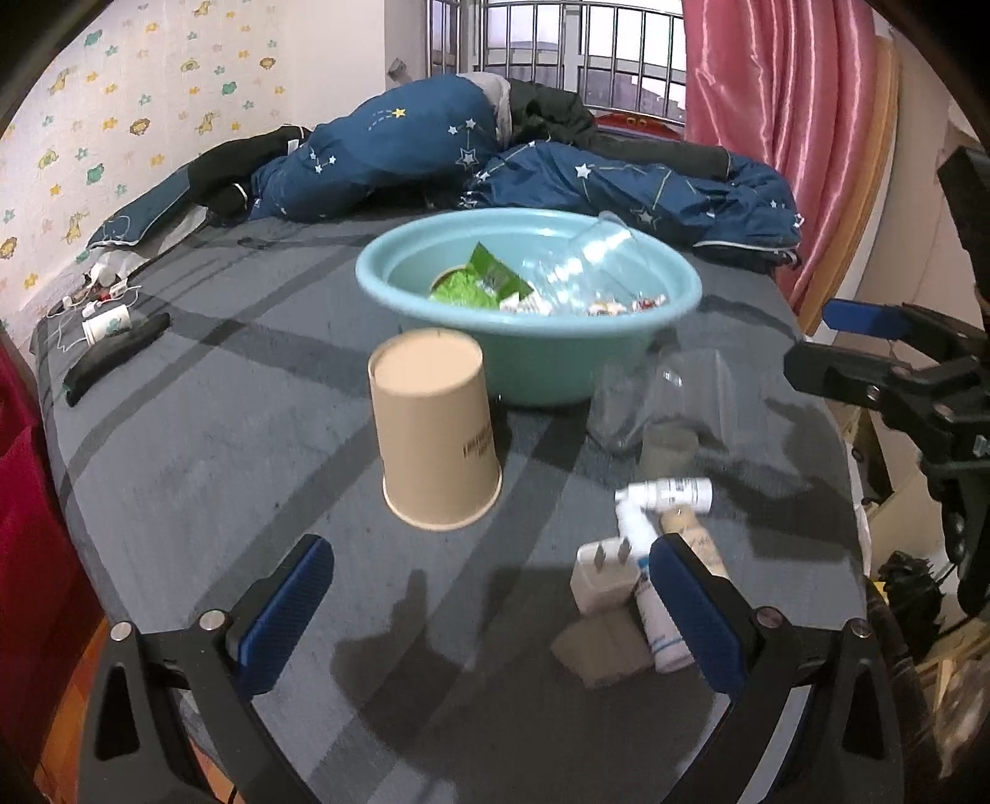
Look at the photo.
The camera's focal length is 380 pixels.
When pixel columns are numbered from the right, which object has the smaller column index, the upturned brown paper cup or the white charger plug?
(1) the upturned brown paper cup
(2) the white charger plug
(2) the white charger plug
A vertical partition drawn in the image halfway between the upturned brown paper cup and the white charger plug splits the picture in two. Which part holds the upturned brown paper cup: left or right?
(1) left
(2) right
(1) left
